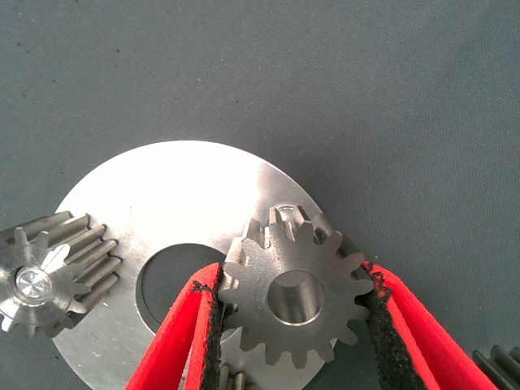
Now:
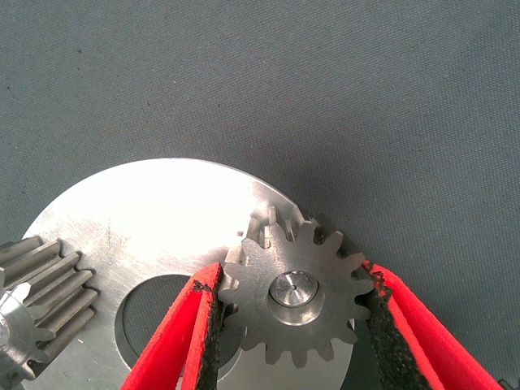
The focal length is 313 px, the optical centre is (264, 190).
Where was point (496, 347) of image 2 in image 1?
[472, 321]
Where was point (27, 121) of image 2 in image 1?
[68, 110]
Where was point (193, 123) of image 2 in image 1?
[214, 116]
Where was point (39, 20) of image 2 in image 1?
[84, 23]
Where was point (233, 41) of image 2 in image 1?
[251, 46]
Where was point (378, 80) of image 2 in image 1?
[375, 83]
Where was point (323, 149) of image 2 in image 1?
[326, 143]
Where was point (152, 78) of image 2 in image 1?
[179, 76]
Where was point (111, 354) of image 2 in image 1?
[134, 318]
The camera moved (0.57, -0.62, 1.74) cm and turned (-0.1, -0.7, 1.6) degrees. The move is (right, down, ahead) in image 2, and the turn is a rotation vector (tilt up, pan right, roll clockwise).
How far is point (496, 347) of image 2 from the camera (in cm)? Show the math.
Same point in image 1: (472, 321)
Lens distortion: small
Corrected for the turn = (472, 321) rotated by (0.1, 0.7, -1.6) degrees = (481, 315)
Disparity in y = 315 - 347 = -32 px
Pixels from centre = 315 - 190 = 125 px
Depth = (focal length * move down - pixels from centre * move ahead) / disparity = (313 * (-0.62) - 125 * 1.74) / (-32) = (-194.06 - 217.5) / (-32) = -411.56 / (-32) = 12.9 cm
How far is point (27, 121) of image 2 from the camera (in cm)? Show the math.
Same point in image 1: (68, 110)
Lens distortion: small
Corrected for the turn = (68, 110) rotated by (0.1, 0.7, -1.6) degrees = (71, 115)
Disparity in x = 71 - 27 = 44 px
Pixels from centre = 71 - 264 = -193 px
Depth = (focal length * move right - pixels from centre * move ahead) / disparity = (313 * 0.57 - (-193) * 1.74) / 44 = (178.41 - (-335.82)) / 44 = 514.23 / 44 = 11.7 cm
